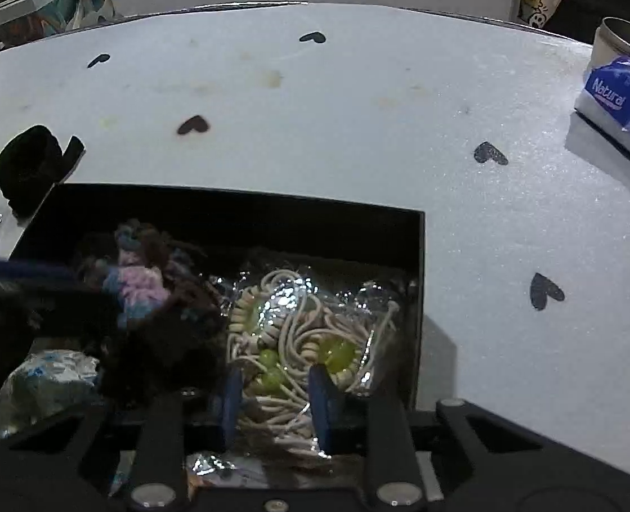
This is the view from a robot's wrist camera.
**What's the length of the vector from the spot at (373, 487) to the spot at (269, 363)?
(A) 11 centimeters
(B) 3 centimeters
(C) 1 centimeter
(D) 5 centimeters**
A

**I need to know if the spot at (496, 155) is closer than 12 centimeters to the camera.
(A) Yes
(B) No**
B

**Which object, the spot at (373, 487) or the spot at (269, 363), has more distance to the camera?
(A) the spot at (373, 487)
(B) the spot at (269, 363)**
B

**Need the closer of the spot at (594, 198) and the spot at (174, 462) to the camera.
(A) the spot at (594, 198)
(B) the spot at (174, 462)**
B

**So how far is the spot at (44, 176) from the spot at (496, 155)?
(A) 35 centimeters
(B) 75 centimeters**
A

